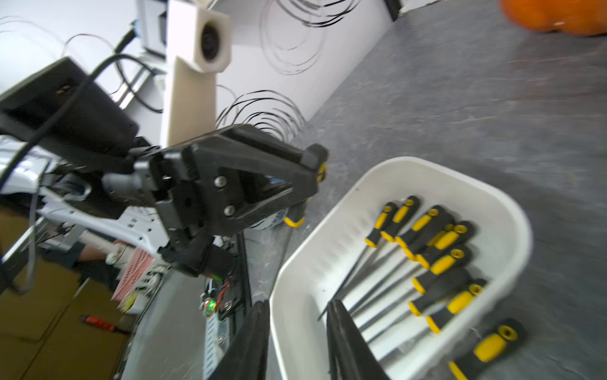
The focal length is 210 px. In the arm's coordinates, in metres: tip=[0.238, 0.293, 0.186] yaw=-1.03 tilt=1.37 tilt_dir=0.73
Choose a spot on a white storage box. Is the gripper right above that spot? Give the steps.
White storage box: pixel (313, 273)
Spot straight below the gripper: (432, 374)
Error right in the picture ~ -0.105 m
Error up in the picture ~ 0.109 m
Picture right, in the arm's axes = (cos(yaw), sin(yaw)) = (cos(-1.03), sin(-1.03)) = (0.515, -0.857)
Picture up, in the arm's axes = (-sin(yaw), cos(yaw)) = (0.857, 0.515)
Move = error right * picture right + error up * picture up = -0.105 * (0.515, -0.857) + 0.109 * (0.857, 0.515) = (0.039, 0.146) m
Goal = tip + move = (0.238, 0.293) + (0.039, 0.146) = (0.277, 0.439) m
Length of the move = sqrt(0.039**2 + 0.146**2) = 0.151 m
Lined up (within 0.02 m)? 0.151 >= 0.02, so no
